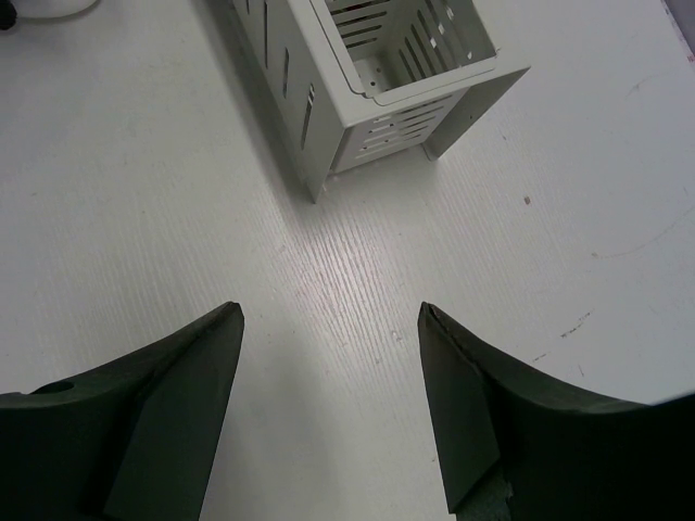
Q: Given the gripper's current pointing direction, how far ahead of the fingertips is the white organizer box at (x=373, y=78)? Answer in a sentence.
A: Projected onto the approach axis, the distance from the fingertips to the white organizer box at (x=373, y=78) comes to 22.4 cm.
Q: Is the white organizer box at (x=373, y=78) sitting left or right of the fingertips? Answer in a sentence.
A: The white organizer box at (x=373, y=78) lies to the gripper's right.
